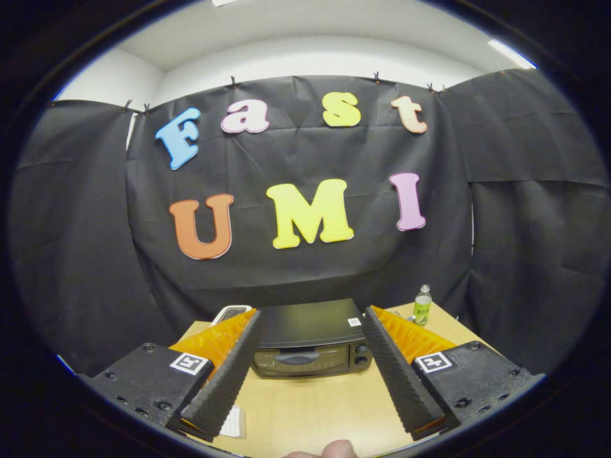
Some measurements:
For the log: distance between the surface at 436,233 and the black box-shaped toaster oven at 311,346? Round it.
92 centimetres
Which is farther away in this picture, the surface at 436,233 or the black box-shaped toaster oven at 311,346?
the surface at 436,233
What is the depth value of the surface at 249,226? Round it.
89 centimetres
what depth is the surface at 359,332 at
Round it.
47 centimetres
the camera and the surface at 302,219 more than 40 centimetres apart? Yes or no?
yes
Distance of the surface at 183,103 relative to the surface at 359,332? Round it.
145 centimetres
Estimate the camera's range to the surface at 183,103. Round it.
77 centimetres
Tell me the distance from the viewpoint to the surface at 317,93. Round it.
86 centimetres
